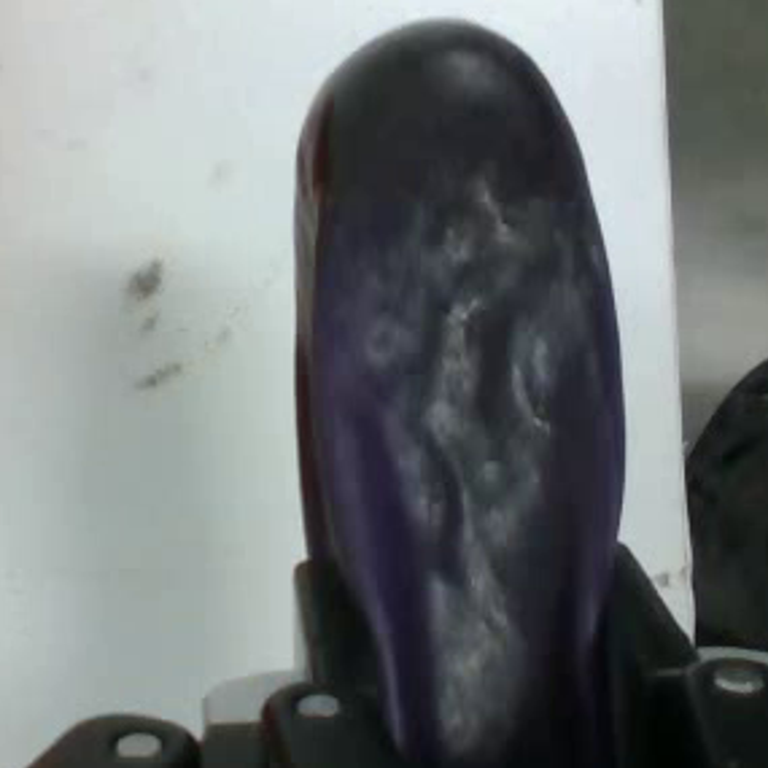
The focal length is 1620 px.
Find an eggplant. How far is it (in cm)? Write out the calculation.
Pixel: (472, 464)
Opposite edges: (300, 461), (624, 456)
Apparent size = √((624 - 300)² + (461 - 456)²) = 324 px
Physical size ≈ 3.6 cm
Distance from the camera = focal length · physical size / apparent size = 1620 · 3.6 / 324 = 18.0 cm
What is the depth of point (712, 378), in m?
0.953
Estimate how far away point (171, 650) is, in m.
0.305
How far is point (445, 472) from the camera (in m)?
0.172
